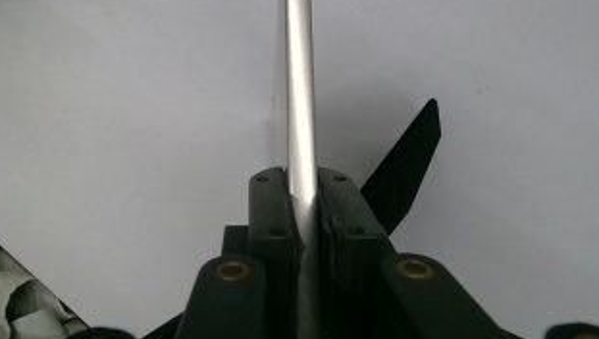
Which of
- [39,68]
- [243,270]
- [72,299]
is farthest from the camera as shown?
[39,68]

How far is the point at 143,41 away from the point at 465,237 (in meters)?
0.24

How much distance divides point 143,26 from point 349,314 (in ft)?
0.86

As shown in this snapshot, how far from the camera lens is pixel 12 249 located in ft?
0.84

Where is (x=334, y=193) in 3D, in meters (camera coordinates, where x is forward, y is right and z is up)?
(0.095, 0.007, -0.005)

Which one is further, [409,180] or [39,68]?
[39,68]

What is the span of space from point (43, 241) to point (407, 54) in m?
0.26

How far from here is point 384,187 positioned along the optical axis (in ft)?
0.81

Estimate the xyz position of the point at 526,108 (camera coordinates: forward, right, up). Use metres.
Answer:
(0.259, 0.133, 0.036)

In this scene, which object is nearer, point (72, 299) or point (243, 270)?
point (243, 270)

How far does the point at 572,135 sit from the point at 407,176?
0.320 ft

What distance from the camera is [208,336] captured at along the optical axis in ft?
0.18

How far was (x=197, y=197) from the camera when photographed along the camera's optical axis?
0.26 metres

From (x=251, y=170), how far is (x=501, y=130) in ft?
0.49

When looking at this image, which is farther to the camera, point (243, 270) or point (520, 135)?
point (520, 135)

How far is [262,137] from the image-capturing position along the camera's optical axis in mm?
262

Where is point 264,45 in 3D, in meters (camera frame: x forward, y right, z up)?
(0.271, -0.023, 0.081)

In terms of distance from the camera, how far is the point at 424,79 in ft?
0.86

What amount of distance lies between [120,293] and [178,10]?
0.19m

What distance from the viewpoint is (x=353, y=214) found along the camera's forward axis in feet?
0.28

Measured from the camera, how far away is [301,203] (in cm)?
9.3

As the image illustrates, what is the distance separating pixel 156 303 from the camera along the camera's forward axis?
0.25 m

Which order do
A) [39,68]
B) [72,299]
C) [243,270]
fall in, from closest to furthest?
[243,270], [72,299], [39,68]
